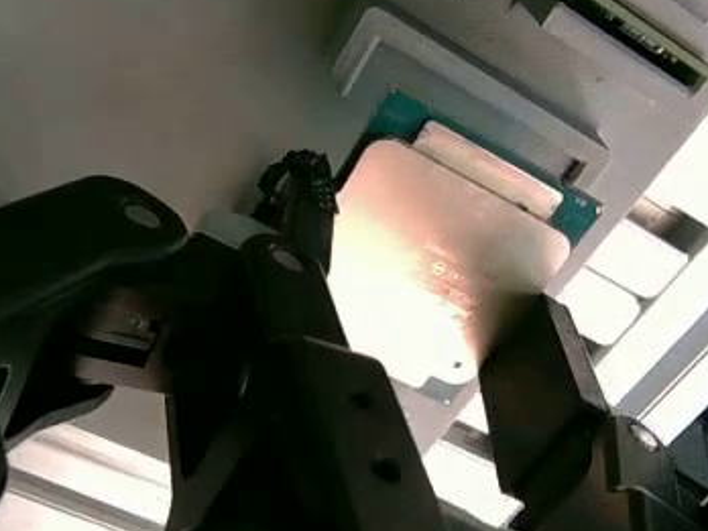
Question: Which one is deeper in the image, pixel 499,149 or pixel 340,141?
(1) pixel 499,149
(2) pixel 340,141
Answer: 2

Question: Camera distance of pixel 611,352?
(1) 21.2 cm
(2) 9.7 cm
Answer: 1

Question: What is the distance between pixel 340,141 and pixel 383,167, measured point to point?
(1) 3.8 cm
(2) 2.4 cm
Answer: 1

